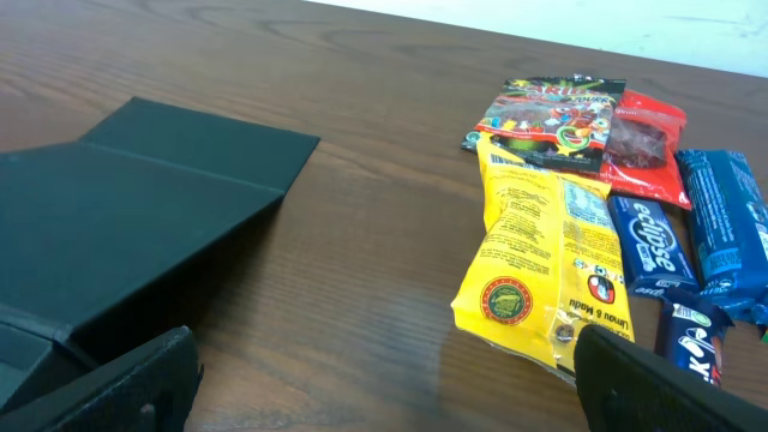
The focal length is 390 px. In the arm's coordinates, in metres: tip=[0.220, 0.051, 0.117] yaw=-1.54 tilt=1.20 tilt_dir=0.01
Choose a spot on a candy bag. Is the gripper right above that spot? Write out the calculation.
Candy bag: pixel (543, 286)
Going straight down, the gripper lands: below the picture
Error right in the picture ~ 0.094 m
Error up in the picture ~ 0.082 m
Picture right, in the arm's axes = (cos(yaw), sin(yaw)) = (cos(-1.54), sin(-1.54)) = (0.031, -1.000)
Picture up, in the arm's axes = (-sin(yaw), cos(yaw)) = (1.000, 0.031)
Move = error right * picture right + error up * picture up = 0.094 * (0.031, -1.000) + 0.082 * (1.000, 0.031) = (0.085, -0.091) m
Goal = tip + move = (0.220, 0.051) + (0.085, -0.091) = (0.305, -0.040) m
Distance to move = sqrt(0.085**2 + (-0.091)**2) = 0.125 m
Lined up (within 0.02 m)? 0.125 >= 0.02, so no
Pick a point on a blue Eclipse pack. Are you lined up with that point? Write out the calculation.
Blue Eclipse pack: pixel (657, 268)
Going straight down, the gripper lands: below the picture
Error right in the picture ~ 0.183 m
Error up in the picture ~ 0.109 m
Picture right, in the arm's axes = (cos(yaw), sin(yaw)) = (cos(-1.54), sin(-1.54)) = (0.031, -1.000)
Picture up, in the arm's axes = (-sin(yaw), cos(yaw)) = (1.000, 0.031)
Move = error right * picture right + error up * picture up = 0.183 * (0.031, -1.000) + 0.109 * (1.000, 0.031) = (0.115, -0.180) m
Goal = tip + move = (0.220, 0.051) + (0.115, -0.180) = (0.335, -0.129) m
Distance to move = sqrt(0.115**2 + (-0.180)**2) = 0.214 m
Lined up (within 0.02 m)? 0.214 >= 0.02, so no
